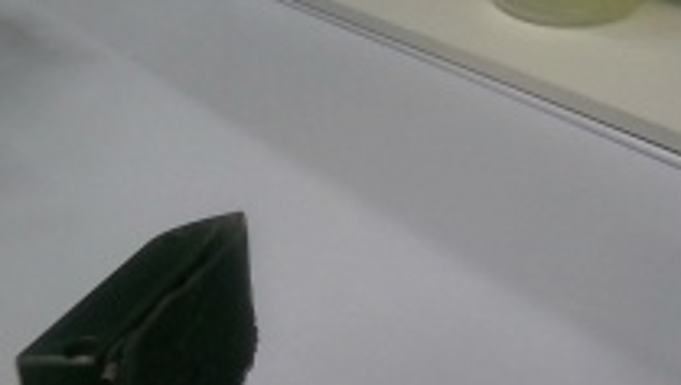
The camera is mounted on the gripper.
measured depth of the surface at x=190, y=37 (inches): 15.4
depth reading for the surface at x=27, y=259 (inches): 11.1
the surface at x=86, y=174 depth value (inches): 12.5
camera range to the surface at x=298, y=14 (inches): 15.3
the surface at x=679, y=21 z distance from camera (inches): 11.3
